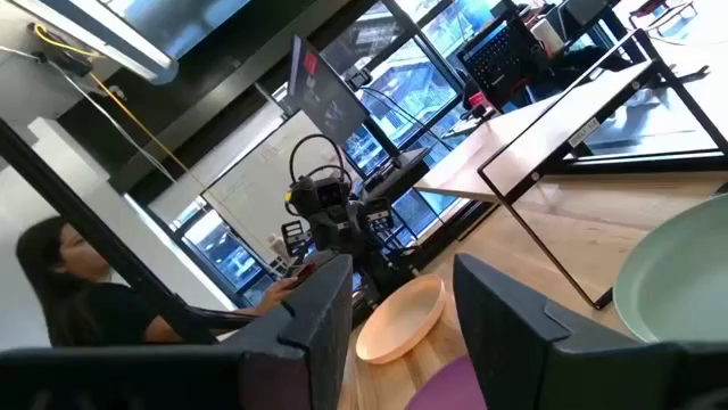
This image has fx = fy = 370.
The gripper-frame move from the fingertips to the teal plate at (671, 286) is 9.8in to the right, 4.8in down and 7.0in forward.
